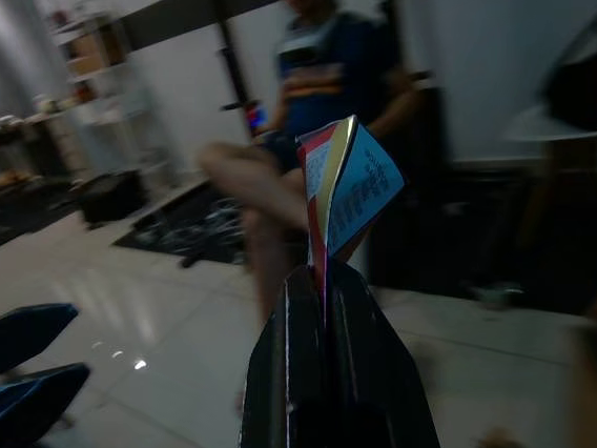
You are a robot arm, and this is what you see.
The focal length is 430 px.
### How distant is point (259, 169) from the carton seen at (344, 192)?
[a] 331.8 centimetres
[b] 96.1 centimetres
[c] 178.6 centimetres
b

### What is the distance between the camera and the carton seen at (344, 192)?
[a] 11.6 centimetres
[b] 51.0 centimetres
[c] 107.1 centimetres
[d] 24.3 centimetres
a

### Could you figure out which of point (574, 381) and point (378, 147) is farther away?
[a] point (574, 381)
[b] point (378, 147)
a

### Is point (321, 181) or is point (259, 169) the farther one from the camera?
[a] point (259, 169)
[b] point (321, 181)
a

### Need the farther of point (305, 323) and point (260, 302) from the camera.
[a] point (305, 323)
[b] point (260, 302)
b

